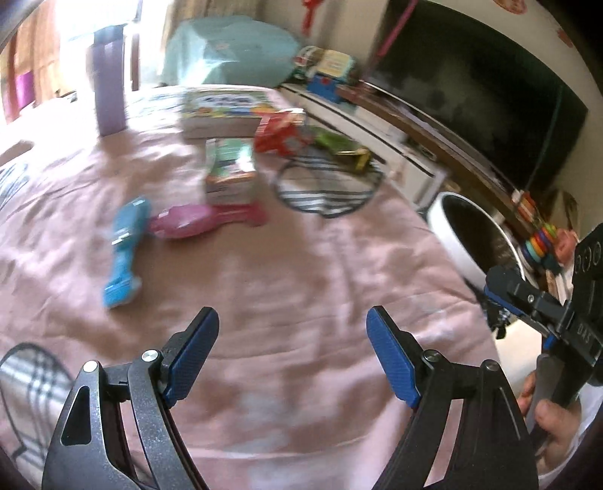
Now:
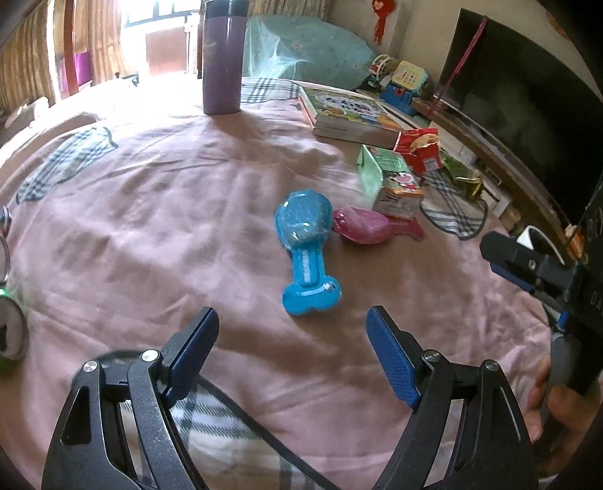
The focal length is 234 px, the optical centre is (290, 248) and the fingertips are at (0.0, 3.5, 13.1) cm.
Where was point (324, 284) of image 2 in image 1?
[123, 281]
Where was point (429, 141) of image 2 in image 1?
[291, 120]
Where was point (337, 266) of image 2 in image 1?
[154, 263]
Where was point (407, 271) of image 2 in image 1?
[228, 261]
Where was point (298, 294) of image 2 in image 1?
[106, 290]
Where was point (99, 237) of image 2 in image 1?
[9, 261]
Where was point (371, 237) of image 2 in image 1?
[183, 231]
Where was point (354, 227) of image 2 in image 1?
[168, 224]
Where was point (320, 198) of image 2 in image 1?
[141, 203]
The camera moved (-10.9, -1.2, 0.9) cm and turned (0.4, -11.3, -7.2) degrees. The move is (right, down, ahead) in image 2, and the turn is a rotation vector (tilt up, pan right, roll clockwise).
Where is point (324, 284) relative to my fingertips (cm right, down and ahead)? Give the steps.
Same point in image 1: (123, 281)
Lens distortion: too large to triangulate
Depth by eye ≈ 13.7 cm
Right of the camera = (x − centre x) × depth ÷ focal length = (324 − 290) × 13.7 ÷ 234 = 2.0 cm
Down from the camera = (y − centre y) × depth ÷ focal length = (284 − 248) × 13.7 ÷ 234 = 2.1 cm
From the fingertips = (right, down, depth) − fingertips = (2.0, 2.1, 13.7) − (0.0, 3.5, 13.1) = (2.0, -1.4, 0.6) cm
Between the fingers? maybe
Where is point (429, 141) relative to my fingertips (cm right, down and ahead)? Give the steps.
Same point in image 1: (291, 120)
Lens distortion: too large to triangulate
Depth by eye ≈ 23.2 cm
Right of the camera ≈ 17.5 cm
Down from the camera ≈ -13.3 cm
From the fingertips = (right, down, depth) − fingertips = (17.5, -13.3, 23.2) − (0.0, 3.5, 13.1) = (17.5, -16.8, 10.1) cm
Between the fingers? no
